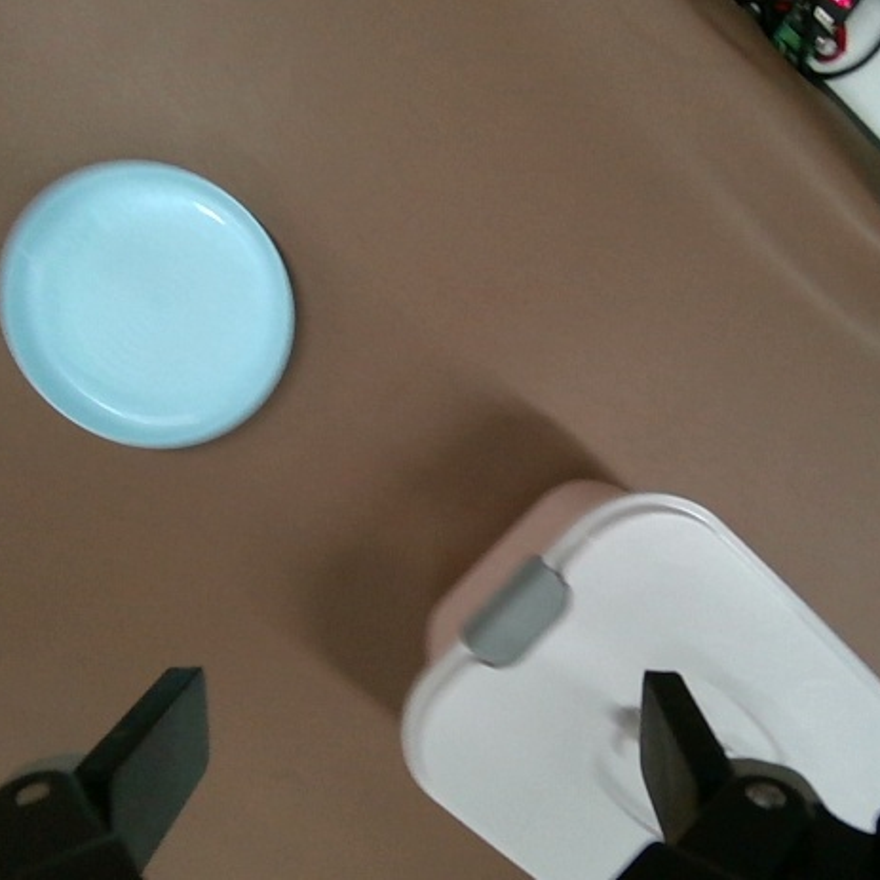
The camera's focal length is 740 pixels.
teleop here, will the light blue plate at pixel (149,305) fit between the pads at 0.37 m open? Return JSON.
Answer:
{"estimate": true}
